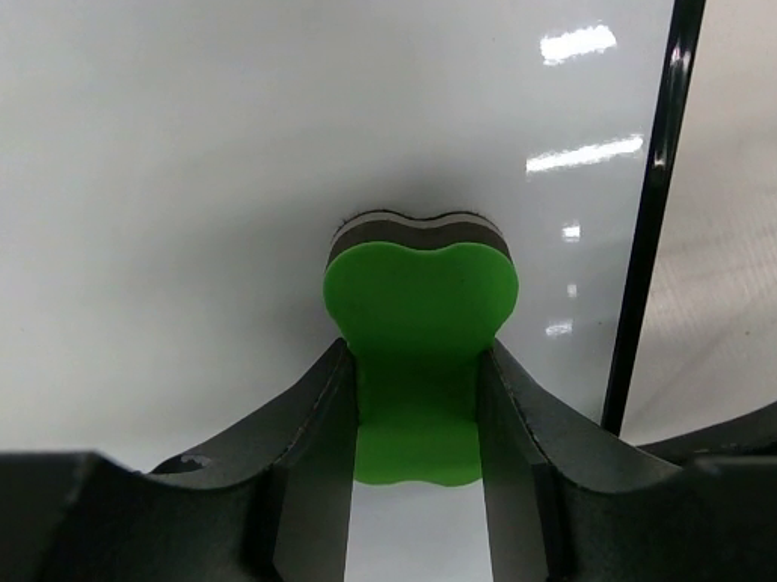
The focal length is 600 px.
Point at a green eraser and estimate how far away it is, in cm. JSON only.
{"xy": [420, 291], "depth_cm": 13.0}
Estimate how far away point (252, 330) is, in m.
0.161
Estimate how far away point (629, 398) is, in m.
0.248
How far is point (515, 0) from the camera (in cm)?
11.4
